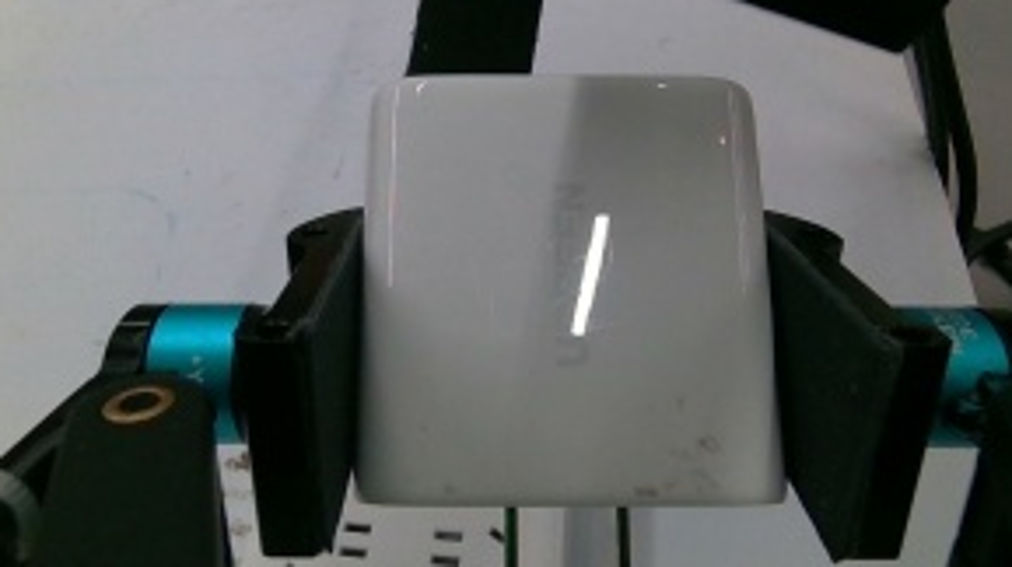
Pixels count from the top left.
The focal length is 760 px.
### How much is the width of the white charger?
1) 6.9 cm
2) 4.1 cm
2

